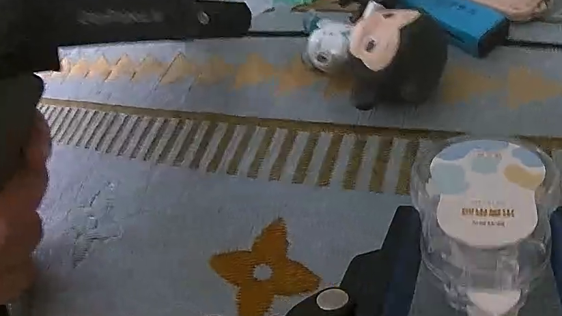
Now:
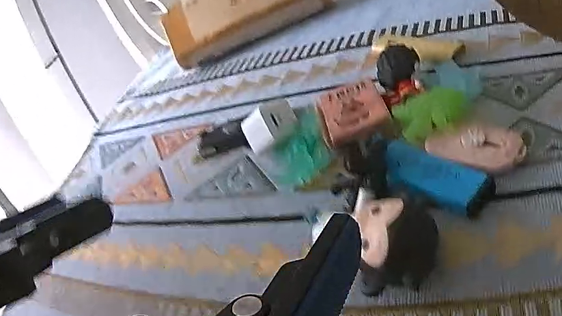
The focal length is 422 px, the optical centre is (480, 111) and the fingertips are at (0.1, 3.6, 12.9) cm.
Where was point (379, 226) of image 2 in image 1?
[390, 28]
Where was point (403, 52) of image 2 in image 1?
out of view
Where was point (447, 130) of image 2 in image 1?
out of view
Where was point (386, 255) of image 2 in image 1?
[393, 57]
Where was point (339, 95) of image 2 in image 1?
out of view
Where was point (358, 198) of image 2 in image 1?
[366, 10]
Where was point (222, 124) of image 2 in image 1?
out of view
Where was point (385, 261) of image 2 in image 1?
[391, 63]
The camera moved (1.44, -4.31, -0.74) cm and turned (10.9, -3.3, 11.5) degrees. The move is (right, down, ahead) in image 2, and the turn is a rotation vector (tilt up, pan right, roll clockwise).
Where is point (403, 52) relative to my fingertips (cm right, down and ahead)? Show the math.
Match in image 1: out of view, so can't triangulate
Depth ≈ 29.7 cm
Right of the camera = (x - centre x) * depth / focal length = (403 - 480) * 29.7 / 422 = -5.4 cm
Down from the camera = (y - centre y) * depth / focal length = (52 - 111) * 29.7 / 422 = -4.2 cm
Offset = (right, down, depth) - fingertips = (-5.4, -4.2, 29.7) - (0.1, 3.6, 12.9) = (-5.5, -7.8, 16.8) cm
Between the fingers? no
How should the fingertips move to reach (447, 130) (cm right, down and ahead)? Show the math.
Match in image 1: out of view, so can't triangulate
Depth ≈ 24.3 cm
Right of the camera = (x - centre x) * depth / focal length = (447 - 480) * 24.3 / 422 = -1.9 cm
Down from the camera = (y - centre y) * depth / focal length = (130 - 111) * 24.3 / 422 = 1.1 cm
Offset = (right, down, depth) - fingertips = (-1.9, 1.1, 24.3) - (0.1, 3.6, 12.9) = (-2.0, -2.5, 11.4) cm
Between the fingers? no
